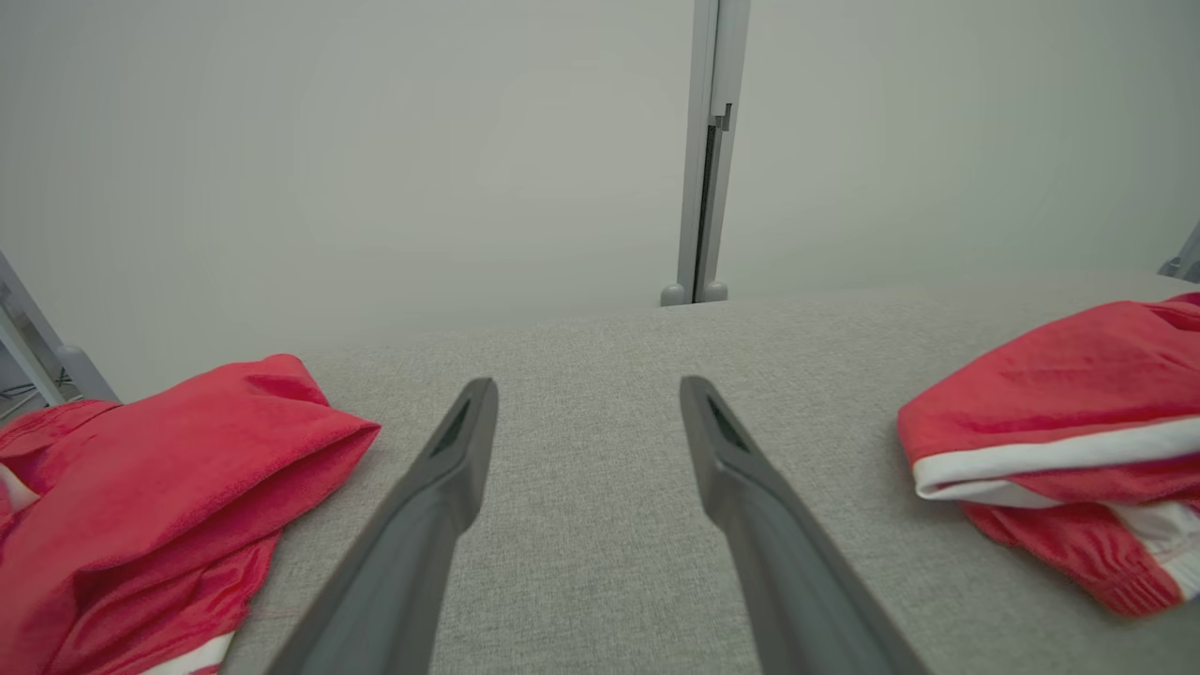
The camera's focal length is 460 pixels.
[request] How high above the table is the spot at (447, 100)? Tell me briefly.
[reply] Its height is 150 mm.
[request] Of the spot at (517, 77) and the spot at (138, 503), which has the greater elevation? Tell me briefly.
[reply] The spot at (517, 77) is higher.
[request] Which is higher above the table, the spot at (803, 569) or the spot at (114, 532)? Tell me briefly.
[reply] It's the spot at (803, 569).
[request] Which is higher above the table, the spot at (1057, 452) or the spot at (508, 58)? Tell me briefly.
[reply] It's the spot at (508, 58).
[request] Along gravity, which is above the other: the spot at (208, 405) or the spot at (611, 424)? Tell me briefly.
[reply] It's the spot at (208, 405).
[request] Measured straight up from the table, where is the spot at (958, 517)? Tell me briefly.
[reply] It's 0 mm up.
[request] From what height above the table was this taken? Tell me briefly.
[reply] The camera is at 189 mm.
